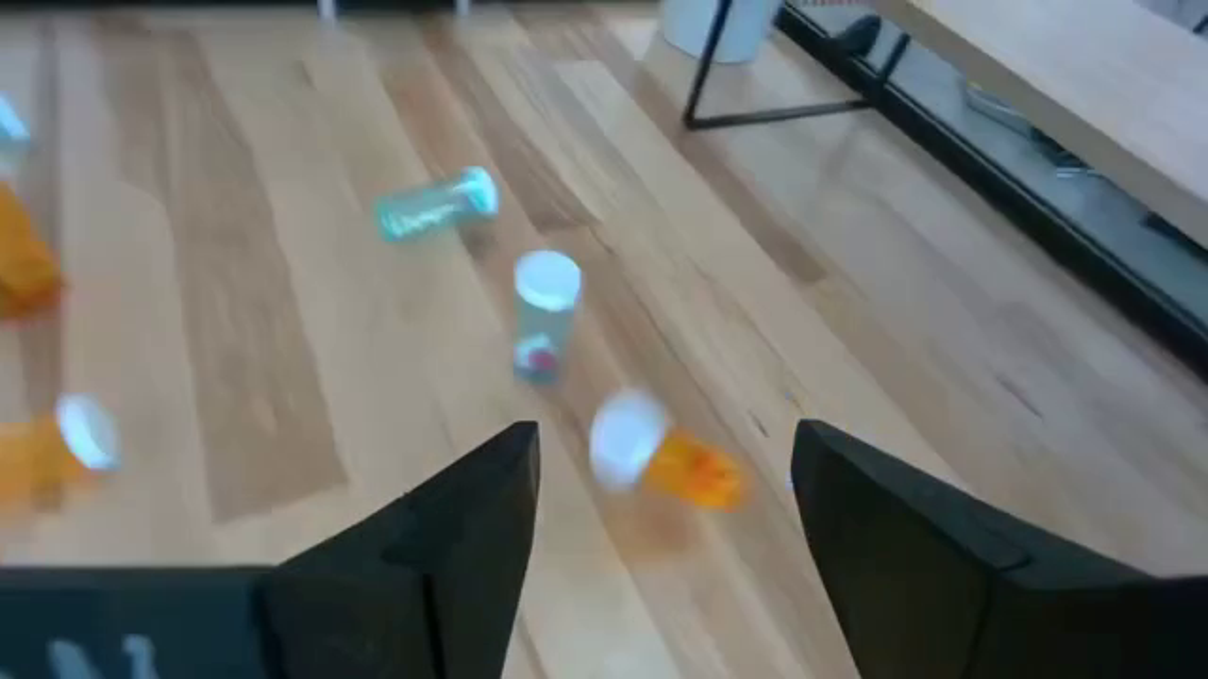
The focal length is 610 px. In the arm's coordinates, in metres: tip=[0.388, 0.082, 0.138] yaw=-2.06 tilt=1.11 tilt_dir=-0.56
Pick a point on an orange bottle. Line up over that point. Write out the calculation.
Orange bottle: pixel (61, 446)
Where the gripper would land: (583, 668)
Offset right in the picture ≈ -0.193 m
Offset up in the picture ≈ 0.057 m
Picture right, in the arm's axes = (cos(yaw), sin(yaw)) = (cos(-2.06), sin(-2.06)) = (-0.470, -0.883)
Picture up, in the arm's axes = (-sin(yaw), cos(yaw)) = (0.883, -0.470)
Move = offset right × picture right + offset up × picture up = -0.193 × (-0.470, -0.883) + 0.057 × (0.883, -0.470) = (0.141, 0.144) m
New position = tip + move = (0.388, 0.082) + (0.141, 0.144) = (0.529, 0.226) m
Distance to move = √(0.141² + 0.144²) = 0.202 m
Already lined up (within 0.02 m)? 0.202 ≥ 0.02, so no
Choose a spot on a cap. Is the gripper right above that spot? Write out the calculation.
Cap: pixel (548, 270)
Where the gripper would land: (583, 668)
Offset right in the picture ≈ -0.027 m
Offset up in the picture ≈ 0.130 m
Picture right, in the arm's axes = (cos(yaw), sin(yaw)) = (cos(-2.06), sin(-2.06)) = (-0.470, -0.883)
Picture up, in the arm's axes = (-sin(yaw), cos(yaw)) = (0.883, -0.470)
Move = offset right × picture right + offset up × picture up = -0.027 × (-0.470, -0.883) + 0.130 × (0.883, -0.470) = (0.127, -0.037) m
New position = tip + move = (0.388, 0.082) + (0.127, -0.037) = (0.515, 0.045) m
Distance to move = √(0.127² + (-0.037)²) = 0.132 m
Lined up (within 0.02 m)? 0.132 ≥ 0.02, so no
